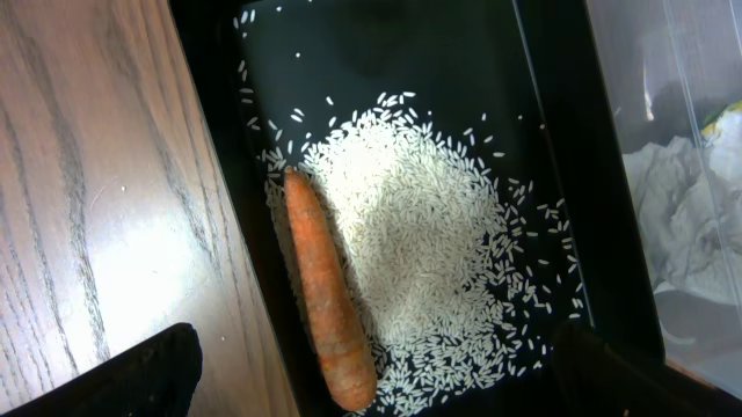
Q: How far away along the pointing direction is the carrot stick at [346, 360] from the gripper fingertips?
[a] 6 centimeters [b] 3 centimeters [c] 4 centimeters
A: a
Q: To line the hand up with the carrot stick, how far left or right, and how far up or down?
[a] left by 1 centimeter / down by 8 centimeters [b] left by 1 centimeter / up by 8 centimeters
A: a
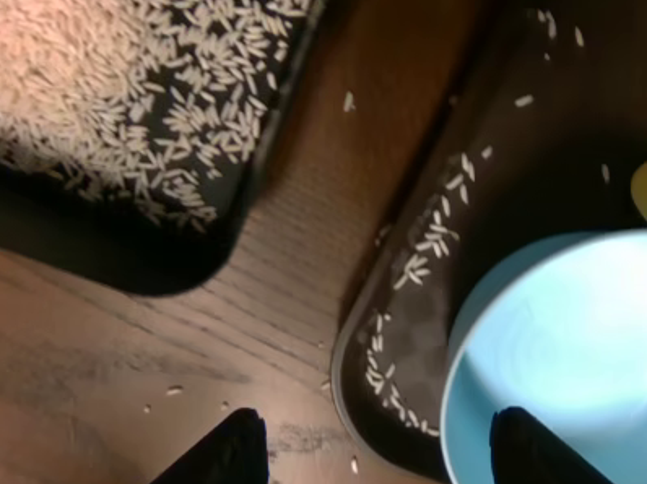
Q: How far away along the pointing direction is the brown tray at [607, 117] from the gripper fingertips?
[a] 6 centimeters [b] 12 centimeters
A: b
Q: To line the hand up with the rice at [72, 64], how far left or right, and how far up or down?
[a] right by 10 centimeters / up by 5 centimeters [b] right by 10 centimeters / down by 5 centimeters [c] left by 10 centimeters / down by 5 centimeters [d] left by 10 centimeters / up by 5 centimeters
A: d
